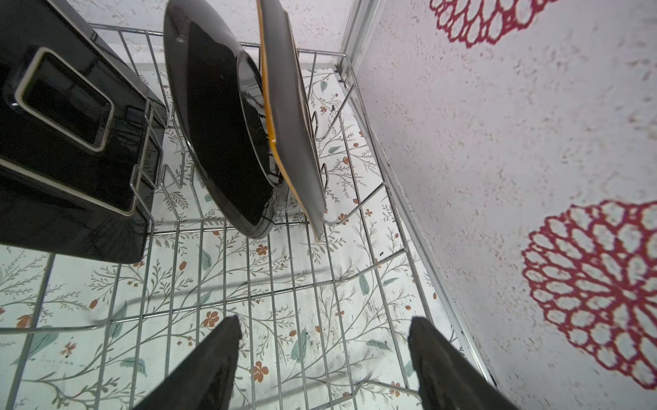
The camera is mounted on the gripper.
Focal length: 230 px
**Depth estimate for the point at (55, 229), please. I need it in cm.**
Close to 17.1 centimetres.

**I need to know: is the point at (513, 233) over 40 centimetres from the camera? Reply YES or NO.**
NO.

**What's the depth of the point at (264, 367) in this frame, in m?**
Close to 0.255 metres.

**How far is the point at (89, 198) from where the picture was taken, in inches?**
Close to 7.3 inches.

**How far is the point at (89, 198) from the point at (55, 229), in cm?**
Around 2.8 centimetres, point to point.

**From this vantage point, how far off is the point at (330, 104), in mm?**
It's 458 millimetres away.

